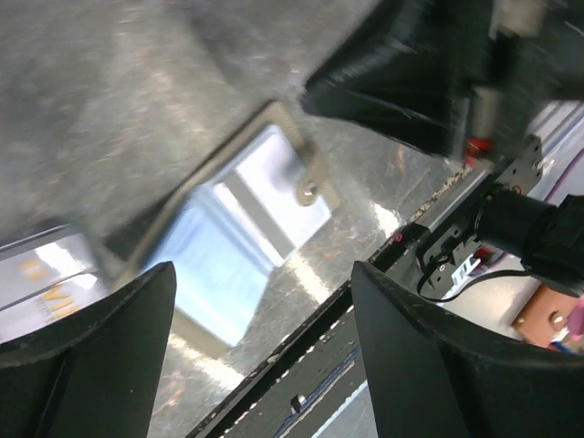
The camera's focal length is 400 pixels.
(1) depth of the spot at pixel (91, 374)
Solution: 7.5cm
(2) hey which is further back, the spot at pixel (557, 254) or the spot at pixel (102, 233)
Solution: The spot at pixel (557, 254)
(3) Find the distance between the spot at pixel (102, 233) and the spot at pixel (213, 83).
Solution: 11.1cm
(4) Let me know whether the spot at pixel (243, 246) is farther from the camera than 10cm. Write 1 for yes and 0 for no.
Solution: 1
(5) Q: distance between the spot at pixel (243, 246) and the spot at pixel (92, 361)?
Solution: 19.6cm
